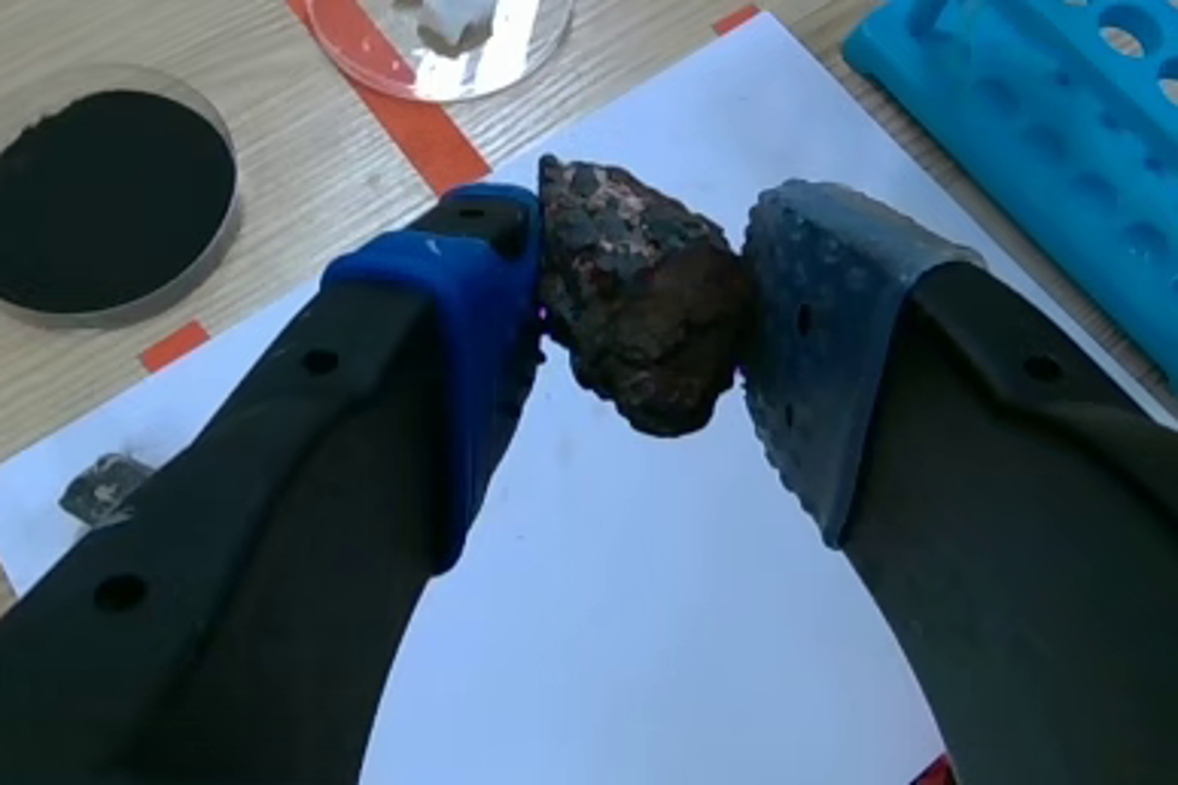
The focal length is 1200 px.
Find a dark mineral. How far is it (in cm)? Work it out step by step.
Position in the image: (622, 278)
Edges: (537, 295), (753, 300)
Size in pixels = sqrt((753 - 537)**2 + (300 - 295)**2) = 216 px
True size ~ 2.5 cm
Distance = focal length * true size / size in pixels = 1200 * 2.5 / 216 = 13.9 cm
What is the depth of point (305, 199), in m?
0.38
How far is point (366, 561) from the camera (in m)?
0.10
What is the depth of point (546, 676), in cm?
31.1
